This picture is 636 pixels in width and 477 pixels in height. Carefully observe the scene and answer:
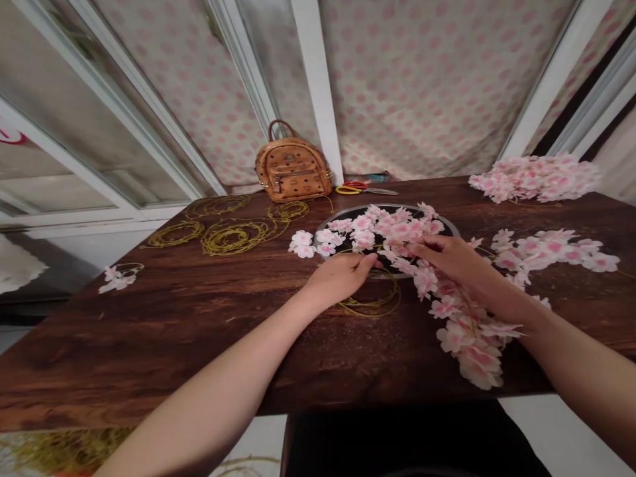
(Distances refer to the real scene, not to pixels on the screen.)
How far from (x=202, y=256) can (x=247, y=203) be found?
0.28 metres

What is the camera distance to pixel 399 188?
63.4 centimetres

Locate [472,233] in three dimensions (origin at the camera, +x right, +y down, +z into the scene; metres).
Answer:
(0.331, -0.013, 0.397)

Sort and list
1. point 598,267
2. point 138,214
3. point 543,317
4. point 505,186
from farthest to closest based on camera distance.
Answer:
point 138,214
point 505,186
point 598,267
point 543,317

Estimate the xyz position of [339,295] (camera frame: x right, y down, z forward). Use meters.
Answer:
(0.028, 0.095, 0.261)

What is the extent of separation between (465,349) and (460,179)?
679 millimetres

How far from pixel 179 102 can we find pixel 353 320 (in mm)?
848

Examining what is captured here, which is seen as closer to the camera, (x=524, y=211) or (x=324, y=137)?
(x=524, y=211)

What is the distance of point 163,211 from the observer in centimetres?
92.2

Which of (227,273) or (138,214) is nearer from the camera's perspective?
(227,273)

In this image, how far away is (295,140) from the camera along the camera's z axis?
58.4 cm

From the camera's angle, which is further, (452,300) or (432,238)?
(432,238)

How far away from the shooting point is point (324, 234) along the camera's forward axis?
0.45m

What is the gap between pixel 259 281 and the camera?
39.7 cm

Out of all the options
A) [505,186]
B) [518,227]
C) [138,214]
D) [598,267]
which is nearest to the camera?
[598,267]

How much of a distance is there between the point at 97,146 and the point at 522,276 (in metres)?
1.19

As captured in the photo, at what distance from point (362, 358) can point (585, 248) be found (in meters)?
0.43

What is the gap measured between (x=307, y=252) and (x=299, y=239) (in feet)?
0.12

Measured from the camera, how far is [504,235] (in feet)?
1.13

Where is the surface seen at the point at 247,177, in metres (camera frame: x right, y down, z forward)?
(-0.254, -0.301, 0.812)

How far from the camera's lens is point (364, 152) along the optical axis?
0.73m

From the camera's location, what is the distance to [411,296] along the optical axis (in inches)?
11.82

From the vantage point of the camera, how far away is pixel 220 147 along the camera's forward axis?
2.360 ft
